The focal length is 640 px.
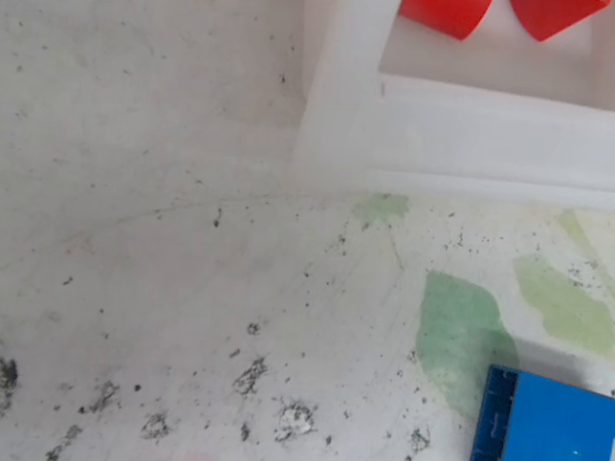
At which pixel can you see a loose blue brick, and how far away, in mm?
(542, 438), 169 mm

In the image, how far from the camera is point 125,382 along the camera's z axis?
15.5 cm

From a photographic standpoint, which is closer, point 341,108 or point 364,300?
point 341,108

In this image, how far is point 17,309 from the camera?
150 mm

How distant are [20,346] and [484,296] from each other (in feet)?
0.385

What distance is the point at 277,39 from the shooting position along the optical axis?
0.559ft

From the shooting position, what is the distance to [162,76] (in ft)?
0.531

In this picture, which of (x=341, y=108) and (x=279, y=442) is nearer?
(x=341, y=108)

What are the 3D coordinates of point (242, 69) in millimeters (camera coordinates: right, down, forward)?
(-15, -38, 167)

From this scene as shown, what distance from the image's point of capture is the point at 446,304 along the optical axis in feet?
0.588

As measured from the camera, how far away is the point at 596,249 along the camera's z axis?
0.196 m

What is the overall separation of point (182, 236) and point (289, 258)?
2.7 centimetres

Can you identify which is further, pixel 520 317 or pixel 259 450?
pixel 520 317

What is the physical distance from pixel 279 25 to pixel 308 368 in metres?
0.084

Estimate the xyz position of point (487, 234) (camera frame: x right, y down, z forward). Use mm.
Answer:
(54, 1, 185)

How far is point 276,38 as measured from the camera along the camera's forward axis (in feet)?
0.559

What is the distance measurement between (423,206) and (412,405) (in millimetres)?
52

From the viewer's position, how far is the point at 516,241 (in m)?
0.188
